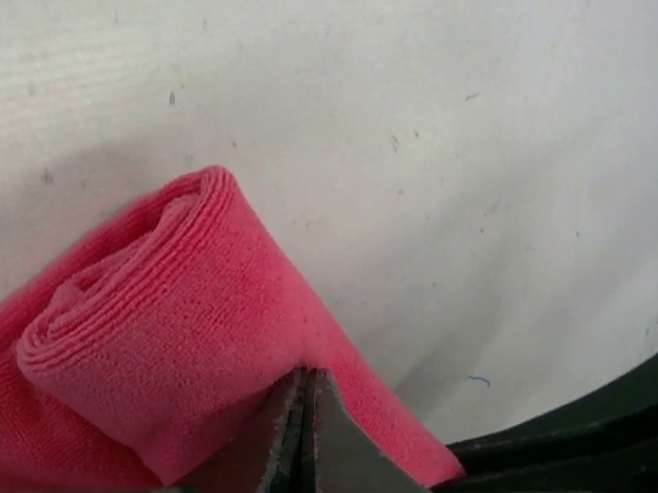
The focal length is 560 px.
distance from camera to pixel 631,353: 44.0 cm.
pixel 324,357 depth value: 13.9 cm.
pixel 324,357 to pixel 631,353 dist: 39.4 cm.
